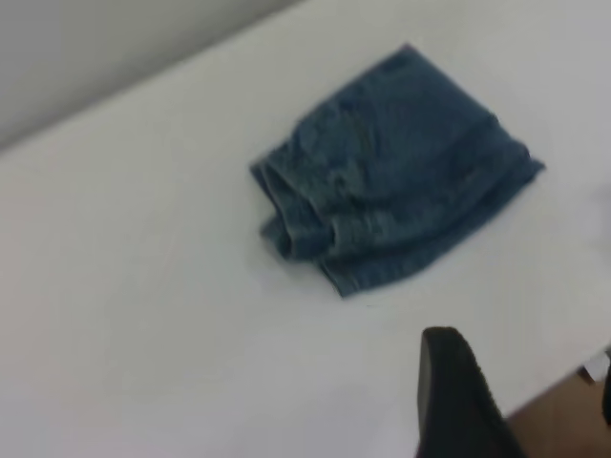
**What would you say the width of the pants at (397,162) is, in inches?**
Around 9.6 inches, I'd say.

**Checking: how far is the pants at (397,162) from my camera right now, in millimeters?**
Estimated at 557 millimeters.

